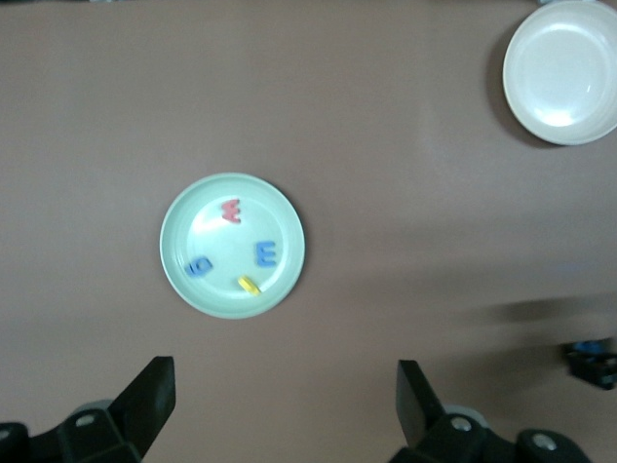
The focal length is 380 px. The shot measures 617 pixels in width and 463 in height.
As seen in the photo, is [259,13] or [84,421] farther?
[259,13]

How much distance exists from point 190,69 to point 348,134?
24.2cm

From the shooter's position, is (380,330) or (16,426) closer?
(16,426)

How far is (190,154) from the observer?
0.540 m

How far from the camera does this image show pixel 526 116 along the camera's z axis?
53.2 centimetres

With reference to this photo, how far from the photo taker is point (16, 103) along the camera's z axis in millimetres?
531

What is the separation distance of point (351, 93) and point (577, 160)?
13.85 inches

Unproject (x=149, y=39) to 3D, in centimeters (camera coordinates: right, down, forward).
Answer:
(-22.4, -27.0, 53.2)

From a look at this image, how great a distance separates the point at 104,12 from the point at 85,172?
0.225 meters

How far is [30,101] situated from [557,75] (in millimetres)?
749

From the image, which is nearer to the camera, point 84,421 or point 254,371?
point 84,421

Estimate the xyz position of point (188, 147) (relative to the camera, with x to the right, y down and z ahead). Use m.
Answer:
(-0.171, -0.119, 0.539)

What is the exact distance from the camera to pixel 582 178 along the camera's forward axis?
55.7 centimetres

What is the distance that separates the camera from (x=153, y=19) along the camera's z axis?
53.1cm

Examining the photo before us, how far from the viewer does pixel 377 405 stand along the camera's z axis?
0.563m

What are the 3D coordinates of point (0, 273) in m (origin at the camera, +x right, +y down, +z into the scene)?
(-0.442, 0.060, 0.540)

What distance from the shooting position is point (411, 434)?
12.6cm

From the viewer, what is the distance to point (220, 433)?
0.559 m

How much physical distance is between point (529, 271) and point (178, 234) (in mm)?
519

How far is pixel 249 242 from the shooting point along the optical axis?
1.780 feet

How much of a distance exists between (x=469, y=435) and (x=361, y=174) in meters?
0.470
